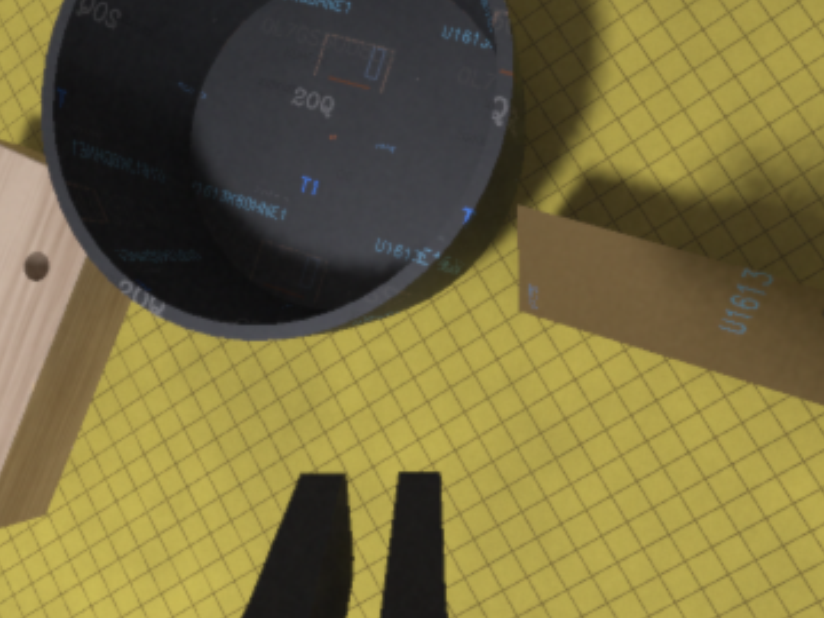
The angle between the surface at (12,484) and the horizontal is 90°.
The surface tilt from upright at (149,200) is 7°.
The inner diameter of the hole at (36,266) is 9 mm.
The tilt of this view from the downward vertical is 17°.
